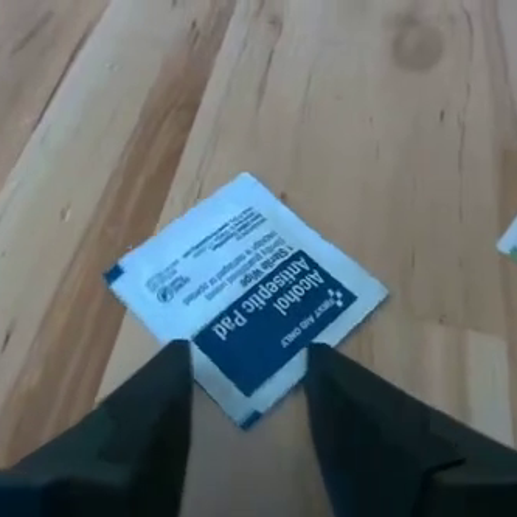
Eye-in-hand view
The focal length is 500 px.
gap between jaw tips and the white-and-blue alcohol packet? 2.2 cm
